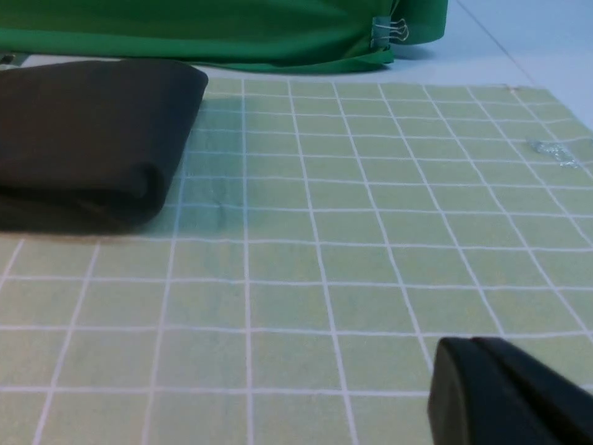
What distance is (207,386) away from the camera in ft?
0.905

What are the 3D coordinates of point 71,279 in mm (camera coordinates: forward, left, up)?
(327, 133, -34)

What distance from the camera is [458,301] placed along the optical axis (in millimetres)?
344

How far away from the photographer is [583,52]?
28.42 inches

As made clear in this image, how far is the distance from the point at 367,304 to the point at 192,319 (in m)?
0.104

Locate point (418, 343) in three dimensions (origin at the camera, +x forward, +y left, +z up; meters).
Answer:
(0.313, -0.067, -0.067)

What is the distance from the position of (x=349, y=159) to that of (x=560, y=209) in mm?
165

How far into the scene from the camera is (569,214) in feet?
1.419

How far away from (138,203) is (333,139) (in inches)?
8.03

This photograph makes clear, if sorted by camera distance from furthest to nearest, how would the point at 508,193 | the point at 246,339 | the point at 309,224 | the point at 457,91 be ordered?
the point at 457,91, the point at 508,193, the point at 309,224, the point at 246,339

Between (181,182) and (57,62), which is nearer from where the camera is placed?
(181,182)

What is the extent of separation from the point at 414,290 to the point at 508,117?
0.284m

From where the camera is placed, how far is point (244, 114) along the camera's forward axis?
0.523m

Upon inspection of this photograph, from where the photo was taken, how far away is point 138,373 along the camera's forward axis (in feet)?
0.912

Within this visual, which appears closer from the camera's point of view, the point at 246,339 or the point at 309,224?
the point at 246,339

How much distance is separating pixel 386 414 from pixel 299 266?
0.374ft

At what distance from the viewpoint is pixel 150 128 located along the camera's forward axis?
39.3cm

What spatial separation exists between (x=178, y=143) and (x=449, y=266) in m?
0.213

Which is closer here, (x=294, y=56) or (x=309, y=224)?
(x=309, y=224)

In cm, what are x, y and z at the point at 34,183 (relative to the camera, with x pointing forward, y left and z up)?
(33.9, 16.1, 2.4)

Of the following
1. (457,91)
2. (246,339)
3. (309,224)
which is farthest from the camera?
(457,91)

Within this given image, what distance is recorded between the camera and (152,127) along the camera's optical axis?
1.299 feet

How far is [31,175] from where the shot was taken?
0.340m
